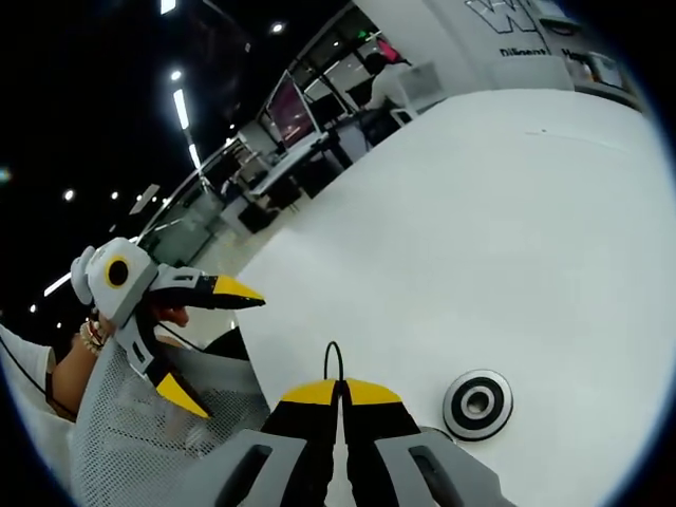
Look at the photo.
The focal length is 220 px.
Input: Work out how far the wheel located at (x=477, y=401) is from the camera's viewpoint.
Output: 3.6 in.
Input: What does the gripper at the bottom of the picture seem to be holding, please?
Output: A thin, black, curved loop
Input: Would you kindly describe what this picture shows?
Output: A gripper with yellow-tipped jaws reaches over a white table with a round metal part on it, while a second similar gripper is at the left and people are in the office-like room.
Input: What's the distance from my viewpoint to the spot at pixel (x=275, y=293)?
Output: 13.2 in.
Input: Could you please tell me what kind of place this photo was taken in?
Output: It appears to be an indoor office or workspace with desks and ceiling lights.
